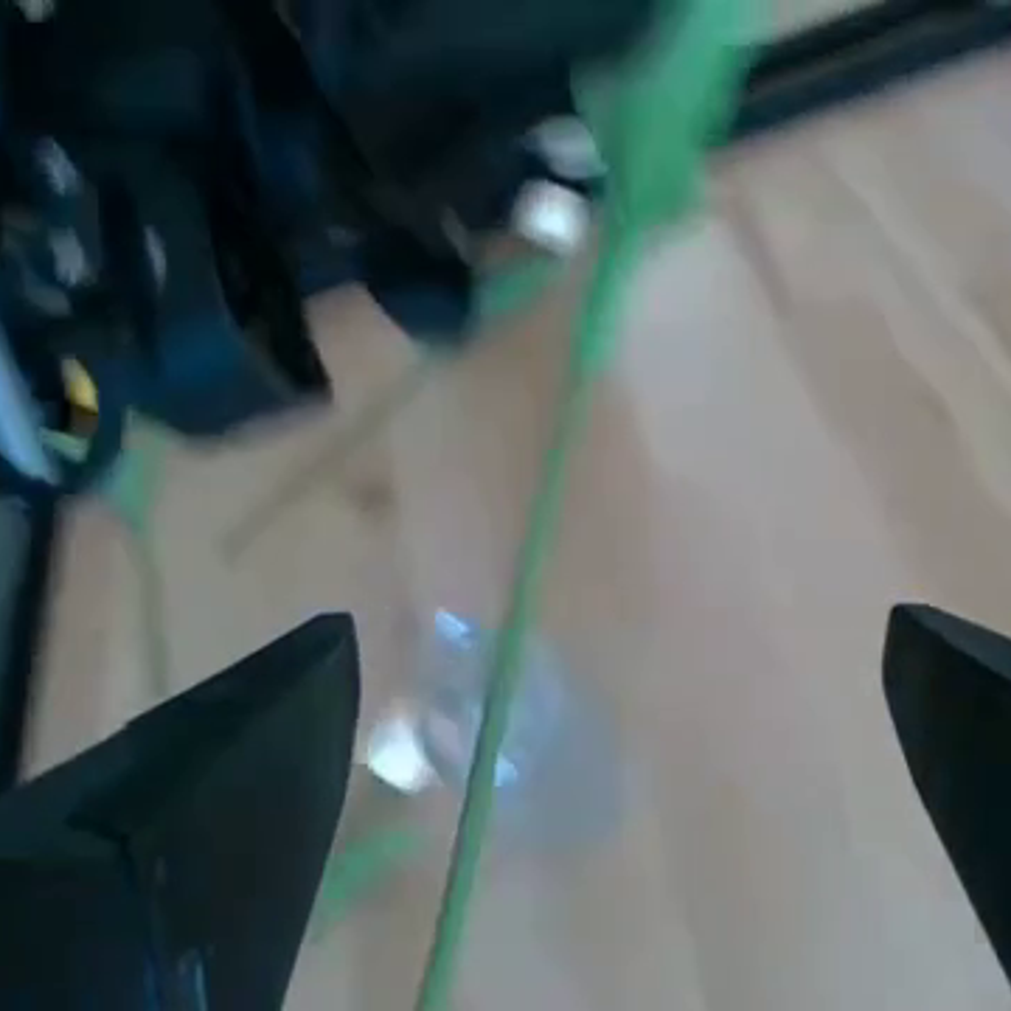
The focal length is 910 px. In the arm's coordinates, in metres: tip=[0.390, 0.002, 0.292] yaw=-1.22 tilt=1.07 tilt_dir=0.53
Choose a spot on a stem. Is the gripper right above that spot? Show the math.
Stem: pixel (540, 520)
Spot straight below the gripper: below the image
Gap right in the image ≈ -0.092 m
Gap up in the image ≈ 0.250 m
Image right, in the arm's axes = (cos(yaw), sin(yaw)) = (cos(-1.22), sin(-1.22)) = (0.344, -0.939)
Image up, in the arm's axes = (-sin(yaw), cos(yaw)) = (0.939, 0.344)
Move = gap right × image right + gap up × image up = -0.092 × (0.344, -0.939) + 0.250 × (0.939, 0.344) = (0.203, 0.172) m
Goal = tip + move = (0.390, 0.002) + (0.203, 0.172) = (0.593, 0.174) m
Length of the move = √(0.203² + 0.172²) = 0.266 m
Lined up (within 0.02 m)? 0.266 ≥ 0.02, so no
